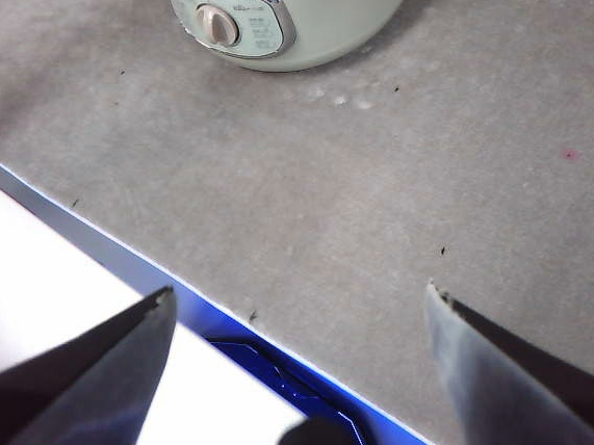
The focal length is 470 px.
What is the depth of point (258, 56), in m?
0.425
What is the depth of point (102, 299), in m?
0.400
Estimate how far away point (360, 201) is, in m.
0.402
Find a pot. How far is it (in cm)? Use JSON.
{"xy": [301, 12], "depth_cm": 38.9}
